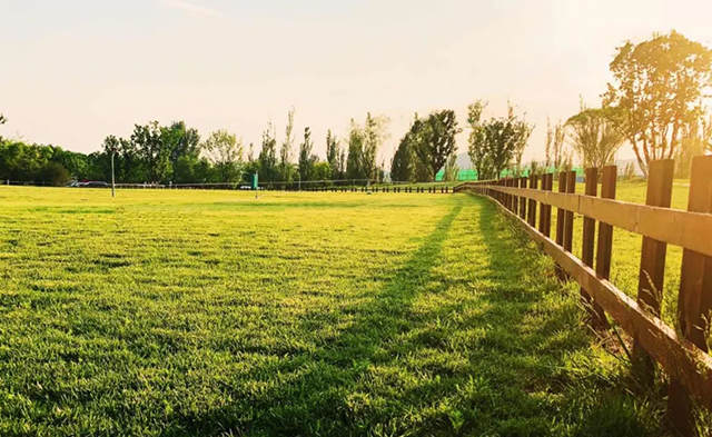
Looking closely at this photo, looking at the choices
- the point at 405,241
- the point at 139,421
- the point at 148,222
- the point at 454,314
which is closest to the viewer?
the point at 139,421

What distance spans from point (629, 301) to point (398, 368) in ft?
4.18

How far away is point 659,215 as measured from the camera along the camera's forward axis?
6.86ft

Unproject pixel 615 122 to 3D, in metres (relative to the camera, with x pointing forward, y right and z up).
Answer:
(33.69, 19.15, 7.05)

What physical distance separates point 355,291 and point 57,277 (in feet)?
10.3

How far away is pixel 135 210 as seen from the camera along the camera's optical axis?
13750mm

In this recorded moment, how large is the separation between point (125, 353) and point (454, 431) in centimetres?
202

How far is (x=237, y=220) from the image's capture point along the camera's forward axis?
10.7 meters

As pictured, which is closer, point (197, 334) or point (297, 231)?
point (197, 334)

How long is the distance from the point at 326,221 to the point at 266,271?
5.78 metres

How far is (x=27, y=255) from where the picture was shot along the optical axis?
5.96 m

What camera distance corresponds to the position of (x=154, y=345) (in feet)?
9.58

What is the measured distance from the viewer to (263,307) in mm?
3762

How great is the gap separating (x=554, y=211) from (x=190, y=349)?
11731mm

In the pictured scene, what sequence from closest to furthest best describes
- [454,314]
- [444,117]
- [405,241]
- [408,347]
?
[408,347] < [454,314] < [405,241] < [444,117]

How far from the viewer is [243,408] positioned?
2182 mm

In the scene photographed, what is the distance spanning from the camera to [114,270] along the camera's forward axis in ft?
16.7

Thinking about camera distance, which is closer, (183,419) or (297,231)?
(183,419)

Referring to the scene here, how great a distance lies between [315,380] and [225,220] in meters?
8.74

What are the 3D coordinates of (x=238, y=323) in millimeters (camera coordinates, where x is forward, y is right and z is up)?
(3367, -865, -770)

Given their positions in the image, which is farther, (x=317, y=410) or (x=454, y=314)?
(x=454, y=314)

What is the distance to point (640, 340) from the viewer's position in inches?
86.4

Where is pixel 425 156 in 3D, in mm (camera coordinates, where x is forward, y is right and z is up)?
(70625, 10744, 9627)
